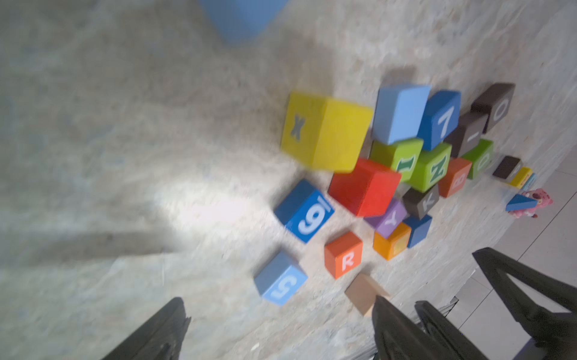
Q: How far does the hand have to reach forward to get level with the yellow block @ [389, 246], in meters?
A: roughly 0.084 meters
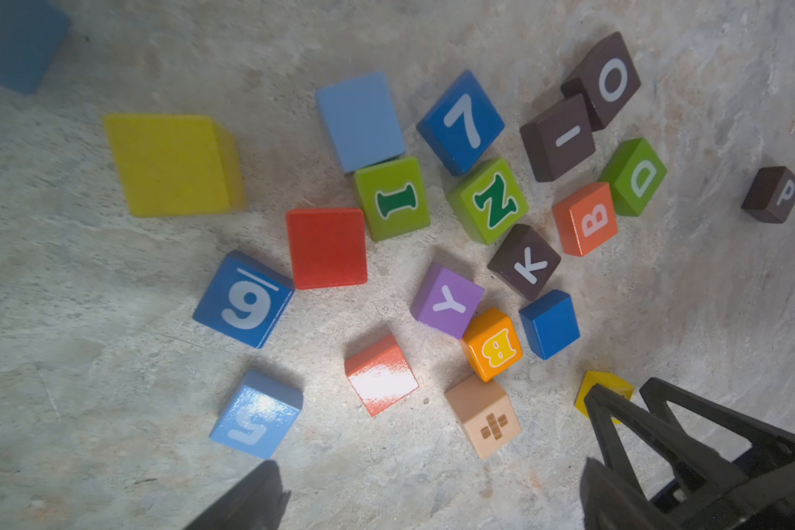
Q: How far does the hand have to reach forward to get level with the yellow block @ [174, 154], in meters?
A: roughly 0.046 meters
